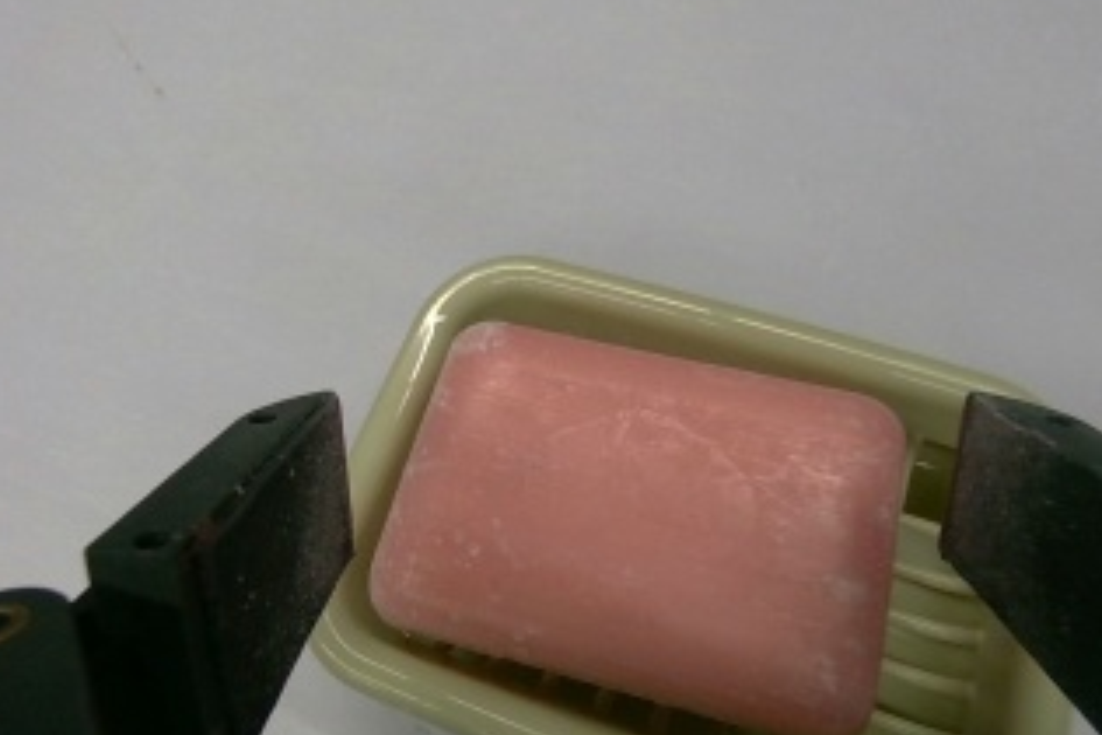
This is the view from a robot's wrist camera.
- I'm about to grab the soap bar. How wide is it? Reply in plain English.
- The soap bar measures 5.2 centimetres across.
- what depth is the soap bar at
Reply in plain English.
- The soap bar lies at roughly 11.4 centimetres from the camera.
- So how long's the soap bar? Reply in plain English.
- The estimated length of the soap bar is 7.5 centimetres.
